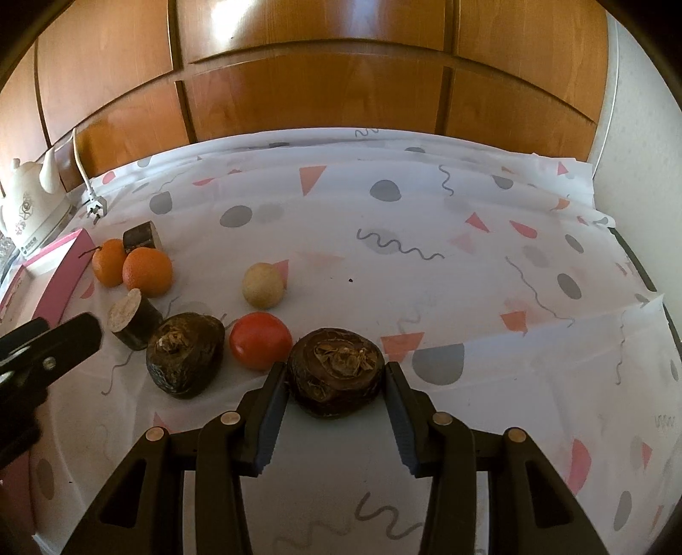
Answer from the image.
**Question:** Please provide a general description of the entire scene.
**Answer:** A surface draped with a white, patterned cloth holds a loose group of small round and cylindrical objects, mostly towards the left and centre. Black gripper fingers extend into view from the bottom, positioned on either side of a dark, wrinkled, round object. Curved, glossy wooden panelling stands behind the surface, and a pale wall is visible on the right.

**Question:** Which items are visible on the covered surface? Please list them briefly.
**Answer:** Kettle, power plug, pink-edged box, two orange fruits, two dark cylinders, pale round item, tomato, two dark wrinkled round items.

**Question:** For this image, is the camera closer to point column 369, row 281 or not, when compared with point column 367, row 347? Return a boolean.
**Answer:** false

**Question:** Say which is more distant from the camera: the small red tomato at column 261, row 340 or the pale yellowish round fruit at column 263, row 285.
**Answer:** the pale yellowish round fruit

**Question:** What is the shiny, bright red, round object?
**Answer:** It appears to be a small tomato.

